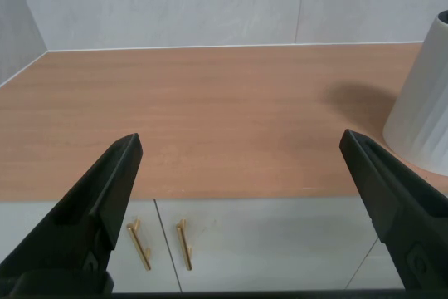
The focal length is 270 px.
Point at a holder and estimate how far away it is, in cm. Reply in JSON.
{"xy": [444, 91], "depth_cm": 34.0}
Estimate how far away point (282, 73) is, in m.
0.675
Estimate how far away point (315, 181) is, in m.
0.396
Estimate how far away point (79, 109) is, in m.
0.567
